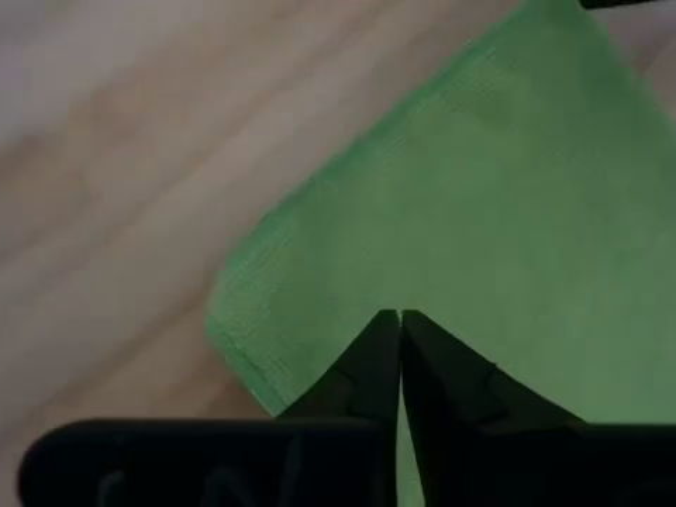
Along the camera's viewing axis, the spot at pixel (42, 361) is 12 centimetres out.
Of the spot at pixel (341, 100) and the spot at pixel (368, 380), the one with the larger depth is the spot at pixel (341, 100).
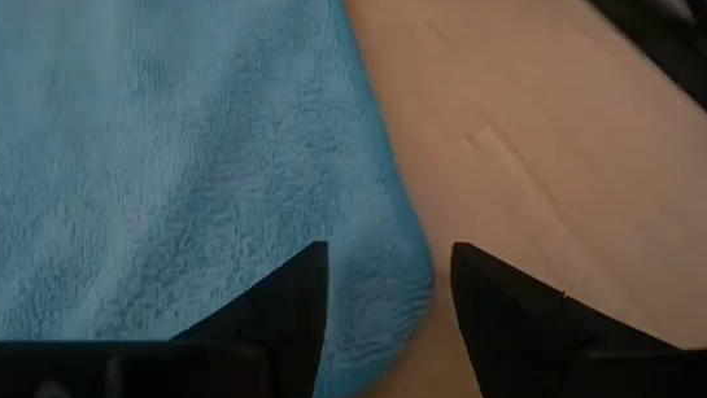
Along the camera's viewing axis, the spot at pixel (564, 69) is 13 centimetres out.
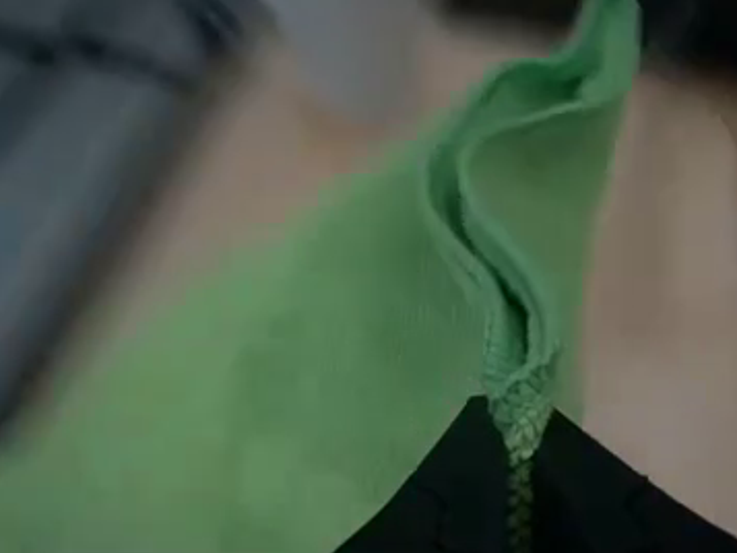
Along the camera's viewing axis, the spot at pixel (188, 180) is 45 centimetres out.
